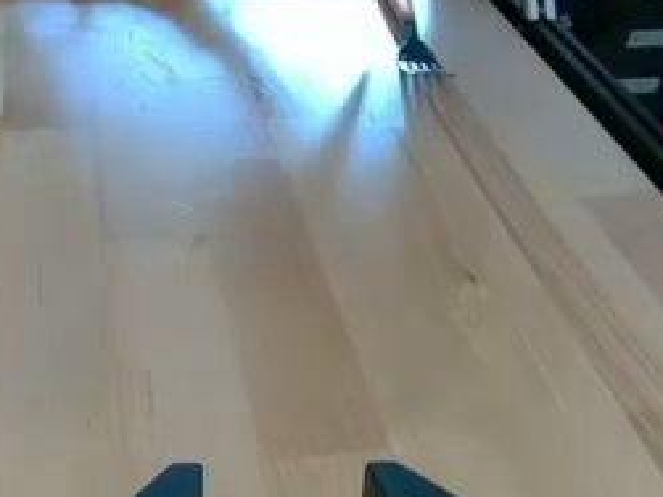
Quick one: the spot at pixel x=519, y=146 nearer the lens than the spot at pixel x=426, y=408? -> no
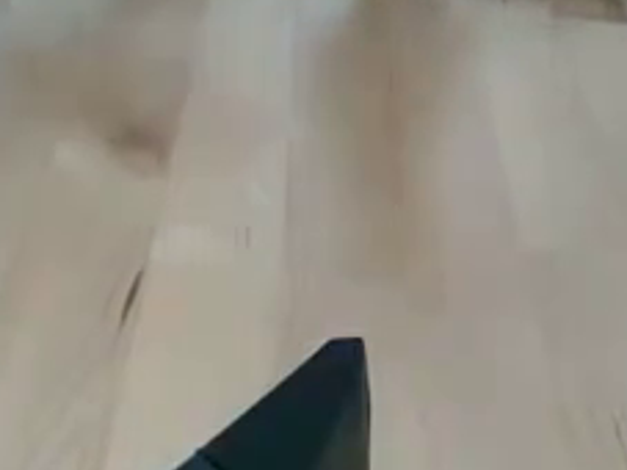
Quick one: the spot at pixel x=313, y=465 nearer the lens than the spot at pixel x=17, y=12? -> yes
